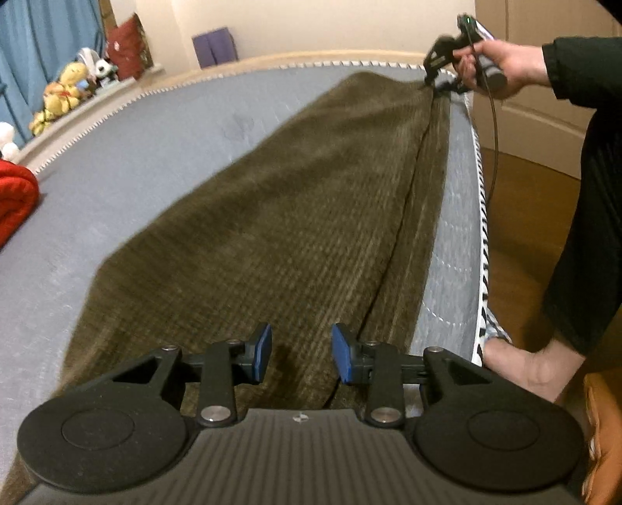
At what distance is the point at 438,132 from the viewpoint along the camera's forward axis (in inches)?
15.44

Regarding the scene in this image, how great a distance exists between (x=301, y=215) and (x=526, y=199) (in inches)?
50.07

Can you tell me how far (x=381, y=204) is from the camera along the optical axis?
283 millimetres

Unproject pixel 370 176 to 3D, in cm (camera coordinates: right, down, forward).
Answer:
(7.6, -10.1, 31.9)

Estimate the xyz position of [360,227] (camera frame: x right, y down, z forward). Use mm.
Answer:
(52, -34, 264)

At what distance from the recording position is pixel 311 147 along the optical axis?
0.384 meters

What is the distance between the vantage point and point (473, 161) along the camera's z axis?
0.343 metres

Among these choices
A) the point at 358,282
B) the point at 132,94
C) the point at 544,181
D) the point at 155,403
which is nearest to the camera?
the point at 155,403

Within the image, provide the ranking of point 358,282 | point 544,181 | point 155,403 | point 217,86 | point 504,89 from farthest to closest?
point 544,181, point 217,86, point 504,89, point 358,282, point 155,403

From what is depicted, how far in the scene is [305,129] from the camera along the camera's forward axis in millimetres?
424

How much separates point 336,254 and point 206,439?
0.675ft

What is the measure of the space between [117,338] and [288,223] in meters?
0.186

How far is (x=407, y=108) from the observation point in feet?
1.465

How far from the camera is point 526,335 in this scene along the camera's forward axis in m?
0.665

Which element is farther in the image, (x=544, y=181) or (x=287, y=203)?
(x=544, y=181)

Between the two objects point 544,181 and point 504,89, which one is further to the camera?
point 544,181

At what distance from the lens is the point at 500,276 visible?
81.6cm

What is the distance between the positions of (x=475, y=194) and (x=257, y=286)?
0.875 ft

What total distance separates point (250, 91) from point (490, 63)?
666mm

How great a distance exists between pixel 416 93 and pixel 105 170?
737 mm

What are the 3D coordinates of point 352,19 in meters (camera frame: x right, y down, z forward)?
(0.228, -1.152, 1.006)

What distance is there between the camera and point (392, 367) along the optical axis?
89mm

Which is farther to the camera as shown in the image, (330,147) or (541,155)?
(541,155)
